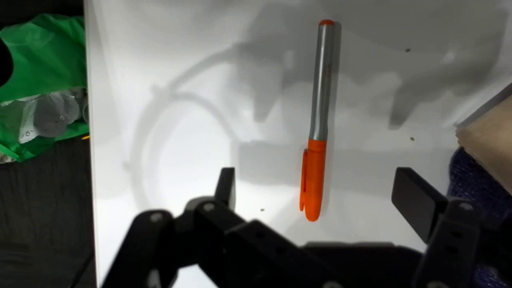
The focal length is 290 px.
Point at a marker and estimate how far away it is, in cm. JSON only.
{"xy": [319, 124], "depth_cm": 20.1}
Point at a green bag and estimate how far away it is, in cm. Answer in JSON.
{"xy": [44, 60], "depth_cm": 77.8}
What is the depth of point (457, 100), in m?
0.19
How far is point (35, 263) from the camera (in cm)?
119.9
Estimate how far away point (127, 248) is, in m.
0.09
